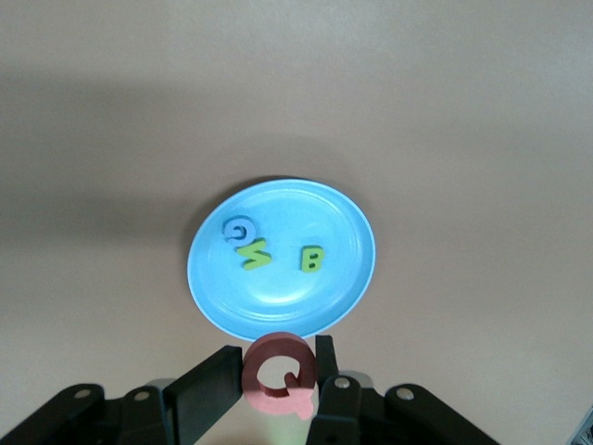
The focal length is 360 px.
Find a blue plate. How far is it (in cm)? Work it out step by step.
Position in the image: (281, 260)
Endpoints: (188, 263), (374, 253)
Span in pixels = sqrt((374 - 188)^2 + (263 - 253)^2) = 186 px
Actual span: about 19.5 cm
Distance = focal length * actual span / span in pixels = 360 * 19.5 / 186 = 37.7 cm
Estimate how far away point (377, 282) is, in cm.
43.9
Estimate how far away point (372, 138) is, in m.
0.359
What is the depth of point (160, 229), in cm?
35.4
